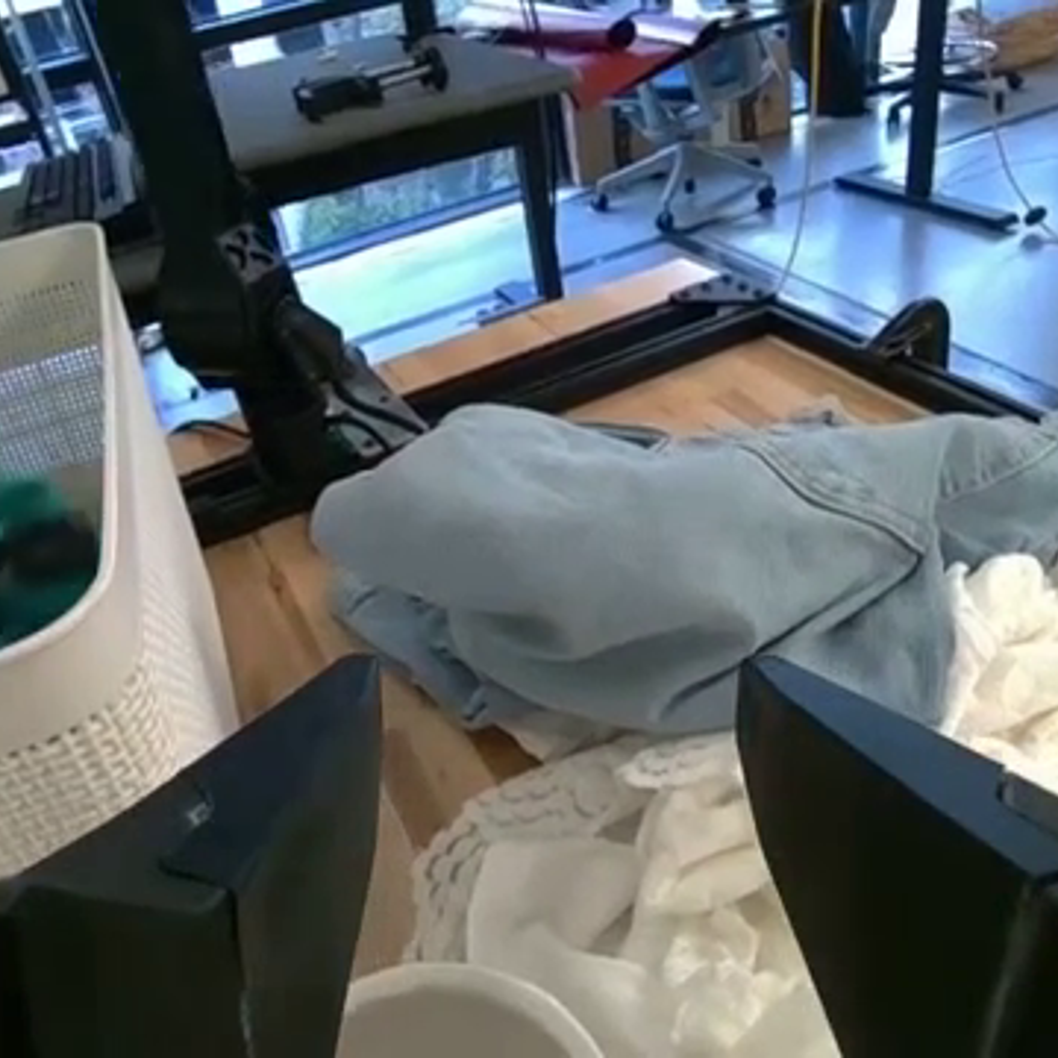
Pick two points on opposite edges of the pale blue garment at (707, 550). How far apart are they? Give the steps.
Physical size ≈ 10.3 cm
Edge pixels: (704, 730), (709, 440)
Apparent size = √((709 − 704)² + (730 − 440)²) = 290 px
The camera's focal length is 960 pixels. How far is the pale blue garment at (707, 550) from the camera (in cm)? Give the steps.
Depth = focal length × physical size ÷ apparent size = 960 × 10.3 ÷ 290 = 34.1 cm
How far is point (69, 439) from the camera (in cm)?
50.6
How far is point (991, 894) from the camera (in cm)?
6.3
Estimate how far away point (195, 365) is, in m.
0.580
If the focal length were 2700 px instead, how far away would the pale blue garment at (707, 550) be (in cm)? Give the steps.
Depth = focal length × physical size ÷ apparent size = 2700 × 10.3 ÷ 290 = 95.9 cm
